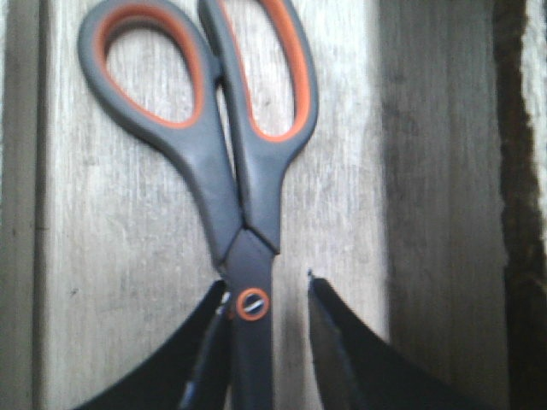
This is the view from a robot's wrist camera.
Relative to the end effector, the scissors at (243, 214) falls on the left.
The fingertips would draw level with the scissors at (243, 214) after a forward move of 33 mm.
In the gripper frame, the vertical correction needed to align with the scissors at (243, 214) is 15 mm up.
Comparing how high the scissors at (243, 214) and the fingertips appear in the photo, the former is higher.
